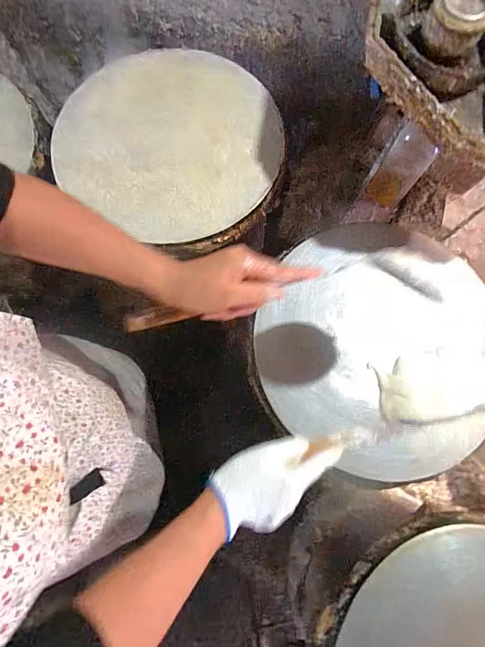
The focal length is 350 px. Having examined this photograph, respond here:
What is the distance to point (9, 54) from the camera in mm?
808

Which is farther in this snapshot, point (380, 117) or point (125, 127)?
point (380, 117)

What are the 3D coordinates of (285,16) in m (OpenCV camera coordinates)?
(0.085, -0.589, 0.622)

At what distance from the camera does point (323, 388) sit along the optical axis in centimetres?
50.7

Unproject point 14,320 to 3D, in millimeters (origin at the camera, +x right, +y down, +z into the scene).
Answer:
(-191, -5, 303)

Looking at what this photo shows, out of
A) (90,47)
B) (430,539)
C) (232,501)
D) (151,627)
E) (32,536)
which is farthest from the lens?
(90,47)

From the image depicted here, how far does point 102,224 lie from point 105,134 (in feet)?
1.044

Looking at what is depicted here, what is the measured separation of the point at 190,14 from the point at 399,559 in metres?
0.994

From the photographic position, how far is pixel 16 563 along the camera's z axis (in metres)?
0.248

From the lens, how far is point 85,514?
496 mm

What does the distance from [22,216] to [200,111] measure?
1.235 feet

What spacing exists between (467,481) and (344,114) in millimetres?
1071

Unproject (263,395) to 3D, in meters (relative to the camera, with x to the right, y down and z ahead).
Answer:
(0.033, 0.103, 0.524)

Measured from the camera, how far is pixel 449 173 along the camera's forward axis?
2.223ft

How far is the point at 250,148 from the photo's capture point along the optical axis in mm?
570

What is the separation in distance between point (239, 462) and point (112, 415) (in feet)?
0.627

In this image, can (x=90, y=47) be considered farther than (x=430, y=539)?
Yes

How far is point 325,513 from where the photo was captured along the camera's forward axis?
75.3 centimetres

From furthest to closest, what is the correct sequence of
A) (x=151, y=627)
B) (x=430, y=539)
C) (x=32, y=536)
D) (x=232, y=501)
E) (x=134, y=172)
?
(x=134, y=172) → (x=430, y=539) → (x=232, y=501) → (x=151, y=627) → (x=32, y=536)

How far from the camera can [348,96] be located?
2.327 ft

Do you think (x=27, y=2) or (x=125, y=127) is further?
(x=27, y=2)

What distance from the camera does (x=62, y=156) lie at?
1.888 ft

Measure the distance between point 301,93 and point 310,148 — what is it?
0.386 feet
